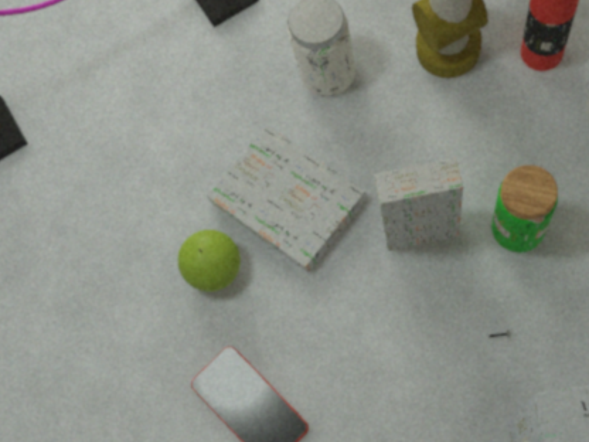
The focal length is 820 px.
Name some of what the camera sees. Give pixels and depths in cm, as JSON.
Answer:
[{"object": "phone", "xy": [249, 407], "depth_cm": 103.4}, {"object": "bottle", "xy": [552, 7], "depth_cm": 100.2}, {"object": "jar", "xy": [322, 44], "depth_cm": 105.1}]

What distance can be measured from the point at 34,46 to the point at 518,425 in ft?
2.941

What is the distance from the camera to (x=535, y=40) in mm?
1075

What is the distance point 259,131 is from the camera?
117.4 centimetres

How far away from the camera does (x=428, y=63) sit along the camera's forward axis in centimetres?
113.5

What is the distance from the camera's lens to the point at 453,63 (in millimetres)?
1123

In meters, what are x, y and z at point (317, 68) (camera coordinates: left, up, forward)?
(-0.032, 0.202, 1.099)

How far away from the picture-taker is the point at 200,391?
41.39 inches

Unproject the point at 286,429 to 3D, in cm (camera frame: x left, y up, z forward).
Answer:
(1.0, -26.0, 101.7)

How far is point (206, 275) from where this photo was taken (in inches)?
41.05

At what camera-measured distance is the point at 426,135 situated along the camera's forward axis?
113.1 cm

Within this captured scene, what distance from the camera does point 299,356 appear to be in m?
1.054
